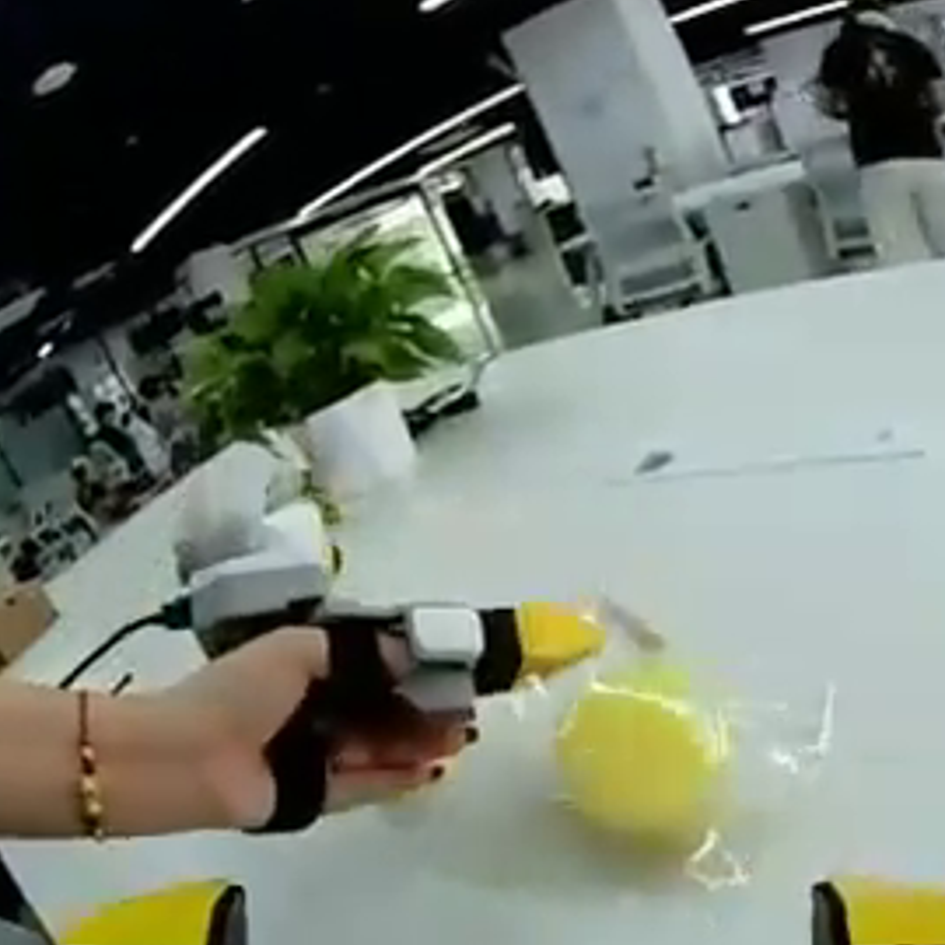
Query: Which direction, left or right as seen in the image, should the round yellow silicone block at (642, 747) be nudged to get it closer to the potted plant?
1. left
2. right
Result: 1.
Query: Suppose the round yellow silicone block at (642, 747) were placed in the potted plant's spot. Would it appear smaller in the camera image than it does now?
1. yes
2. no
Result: 1.
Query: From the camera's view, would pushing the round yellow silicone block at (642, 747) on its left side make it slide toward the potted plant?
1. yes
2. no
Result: 2.
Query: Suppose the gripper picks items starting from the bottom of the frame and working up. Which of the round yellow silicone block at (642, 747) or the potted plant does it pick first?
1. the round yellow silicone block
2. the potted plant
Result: 1.
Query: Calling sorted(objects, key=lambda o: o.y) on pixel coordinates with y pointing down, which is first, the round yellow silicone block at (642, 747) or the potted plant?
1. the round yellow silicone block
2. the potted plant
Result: 2.
